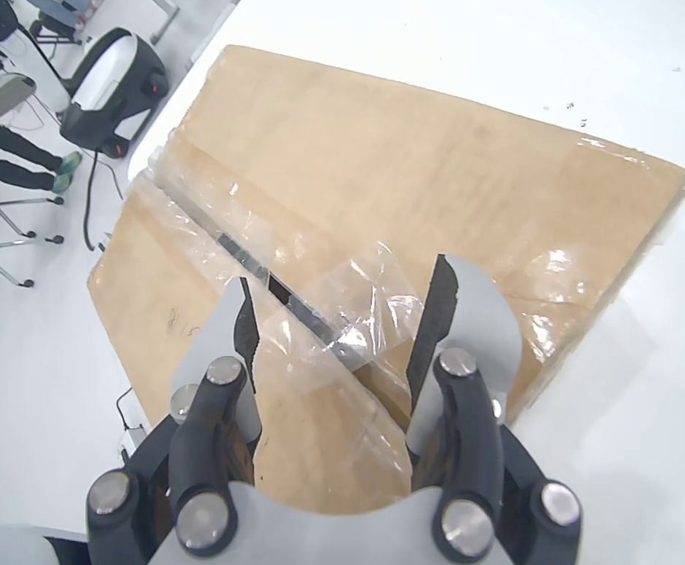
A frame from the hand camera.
Guess how far the surface at x=76, y=154 is from the lens.
That's 238.0 centimeters.
How much distance lies between the surface at x=361, y=124 and the surface at x=220, y=188, point to point?
Looks like 10.5 centimeters.
Guess how far the surface at x=361, y=124 is from the lens.
The surface at x=361, y=124 sits about 17.7 centimeters away.
Taking depth into account, what's the distance between the surface at x=271, y=136 and the surface at x=584, y=276?
I'd say 18.4 centimeters.
So is the surface at x=271, y=136 further from the camera than 10 centimeters, would you say? True or false?
true
